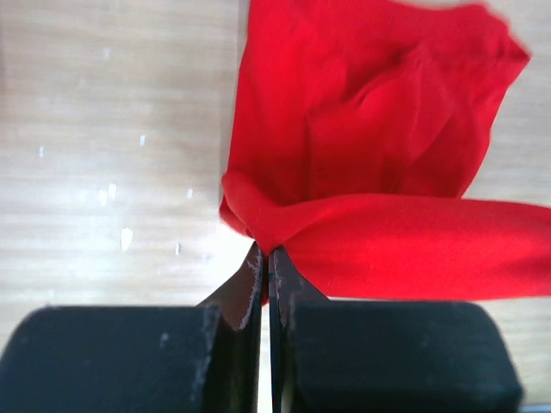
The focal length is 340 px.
estimated 3D distance, pixel (411, 375) to pixel (219, 206) = 28.8 cm
pixel (53, 379) depth from viewpoint = 2.9 cm
pixel (475, 195) vs pixel (107, 163) nearer = Pixel (107, 163)
camera proximity pixel (48, 136) vs pixel (411, 375) = Pixel (411, 375)
measured depth of pixel (30, 292) = 30.3 cm
pixel (219, 206) z-depth = 31.0 cm
